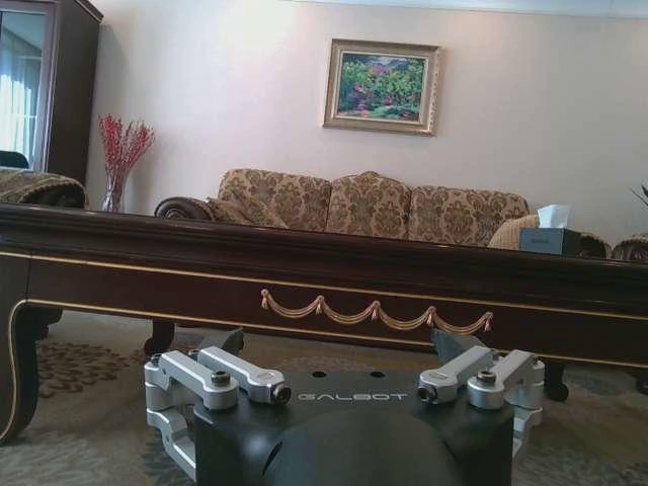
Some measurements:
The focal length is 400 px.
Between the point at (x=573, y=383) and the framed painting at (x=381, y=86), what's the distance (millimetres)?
2187 millimetres
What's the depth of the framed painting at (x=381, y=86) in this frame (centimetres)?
284.1 centimetres
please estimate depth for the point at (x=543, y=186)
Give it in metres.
2.757 metres
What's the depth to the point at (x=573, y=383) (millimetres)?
1649 millimetres
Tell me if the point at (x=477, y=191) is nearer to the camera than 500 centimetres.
yes
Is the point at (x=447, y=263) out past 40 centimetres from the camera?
yes
